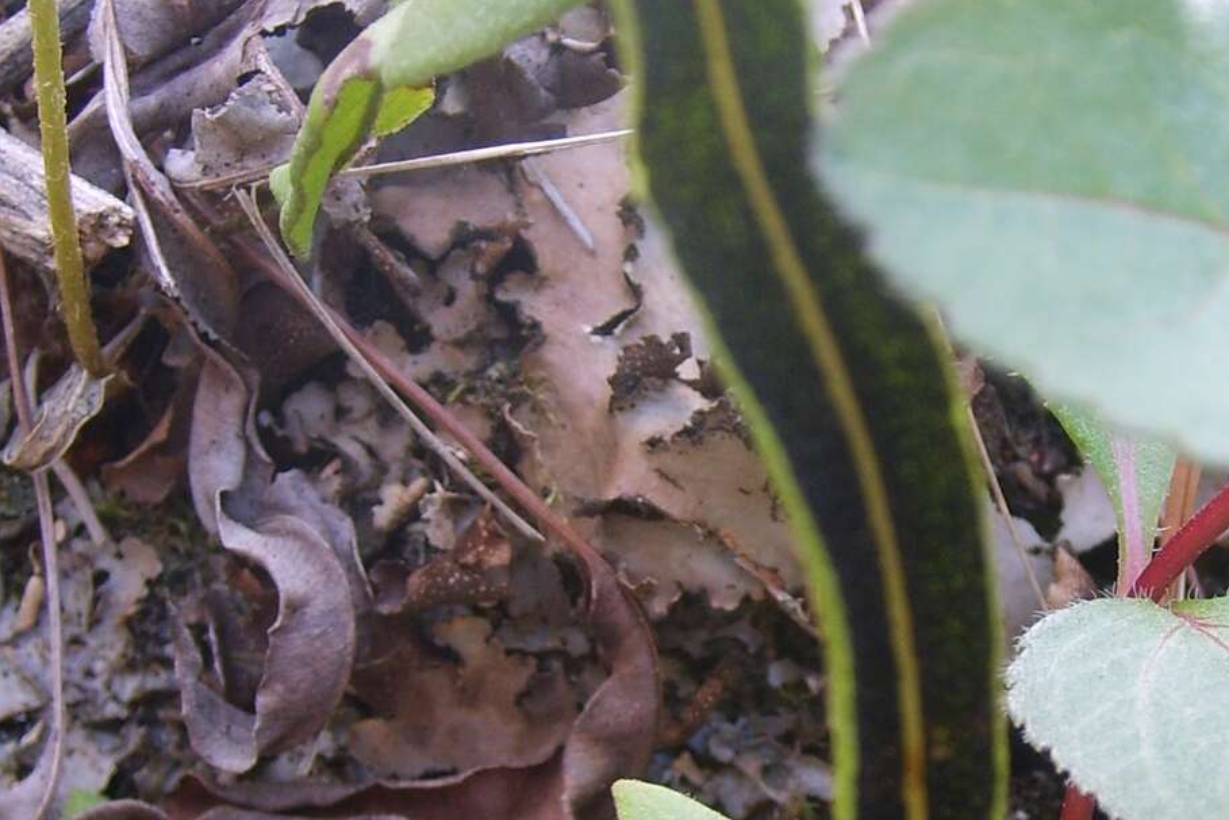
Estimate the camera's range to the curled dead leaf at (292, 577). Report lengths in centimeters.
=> 20.2 cm from the camera.
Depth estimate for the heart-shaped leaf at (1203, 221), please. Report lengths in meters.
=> About 0.112 m from the camera.
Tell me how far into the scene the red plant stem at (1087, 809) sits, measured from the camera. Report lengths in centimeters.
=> Somewhere near 18.7 cm.
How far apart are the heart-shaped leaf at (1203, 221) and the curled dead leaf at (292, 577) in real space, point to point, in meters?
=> The distance is about 0.112 m.
